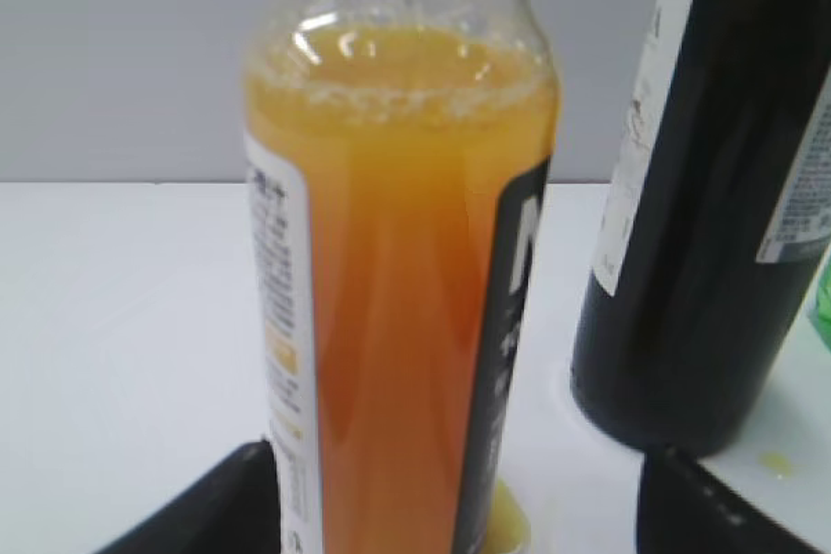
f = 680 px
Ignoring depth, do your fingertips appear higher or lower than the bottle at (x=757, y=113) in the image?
lower

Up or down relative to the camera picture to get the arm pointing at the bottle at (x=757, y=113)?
up

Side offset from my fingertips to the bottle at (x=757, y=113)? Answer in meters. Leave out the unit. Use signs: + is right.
+0.066

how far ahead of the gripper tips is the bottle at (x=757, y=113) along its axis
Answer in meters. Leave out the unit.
0.056

